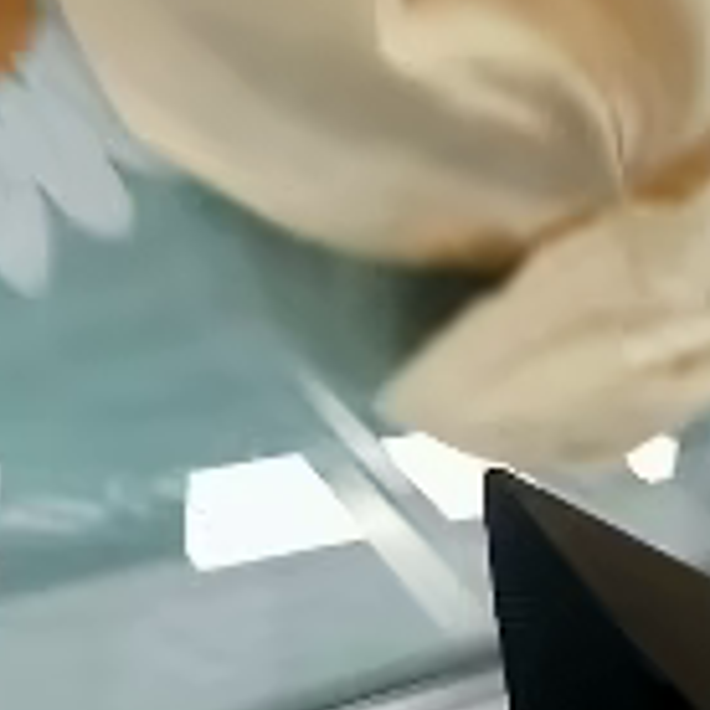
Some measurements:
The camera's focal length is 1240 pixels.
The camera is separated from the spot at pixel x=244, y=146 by 24.9 cm.
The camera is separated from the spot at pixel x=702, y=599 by 9.2 cm.
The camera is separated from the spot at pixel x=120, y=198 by 25.0 cm.
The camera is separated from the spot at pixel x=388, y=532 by 31.2 cm.
